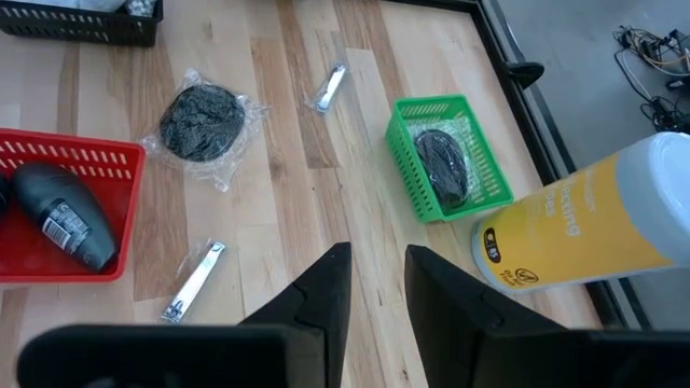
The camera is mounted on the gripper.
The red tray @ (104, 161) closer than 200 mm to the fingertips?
no
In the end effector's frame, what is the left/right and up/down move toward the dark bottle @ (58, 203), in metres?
Shift 0.227 m left and 0.042 m down.
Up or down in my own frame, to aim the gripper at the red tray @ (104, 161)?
Go down.
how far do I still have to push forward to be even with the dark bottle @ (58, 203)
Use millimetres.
Estimated 147 mm.
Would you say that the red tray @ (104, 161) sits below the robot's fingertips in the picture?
No.
